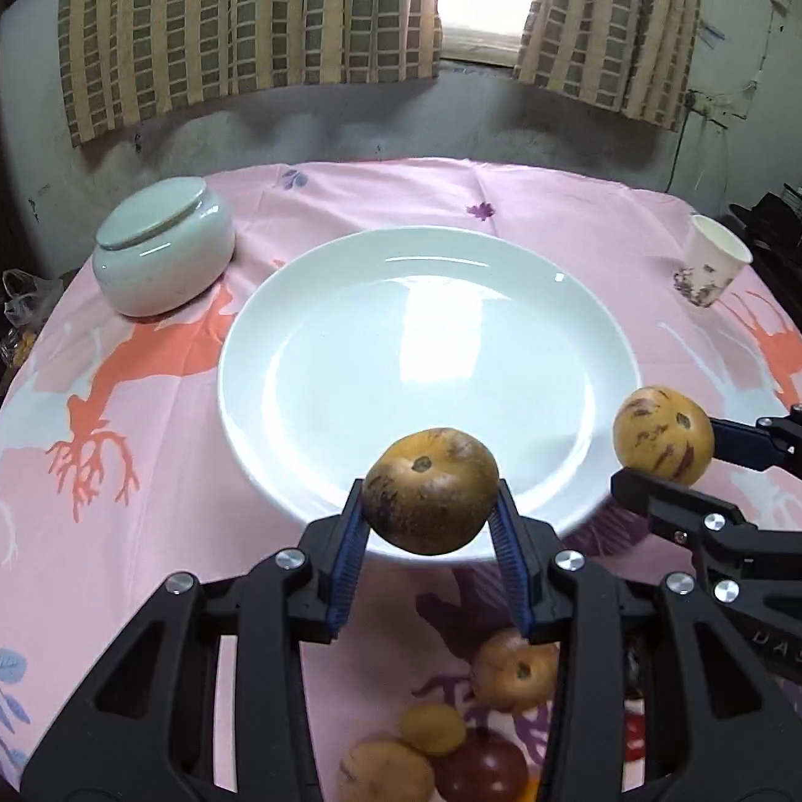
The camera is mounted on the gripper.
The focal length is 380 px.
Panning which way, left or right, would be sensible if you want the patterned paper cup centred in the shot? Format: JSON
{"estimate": "right"}
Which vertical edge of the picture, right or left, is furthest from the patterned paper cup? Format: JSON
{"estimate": "left"}
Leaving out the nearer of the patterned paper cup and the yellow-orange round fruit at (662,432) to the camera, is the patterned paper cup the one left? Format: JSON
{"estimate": "yes"}
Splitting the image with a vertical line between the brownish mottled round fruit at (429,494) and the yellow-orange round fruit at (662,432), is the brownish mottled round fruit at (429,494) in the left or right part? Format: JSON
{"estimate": "left"}
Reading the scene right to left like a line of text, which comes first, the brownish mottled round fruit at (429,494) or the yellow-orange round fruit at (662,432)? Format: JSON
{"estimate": "the yellow-orange round fruit"}
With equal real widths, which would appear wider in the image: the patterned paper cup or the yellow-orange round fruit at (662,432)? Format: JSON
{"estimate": "the yellow-orange round fruit"}
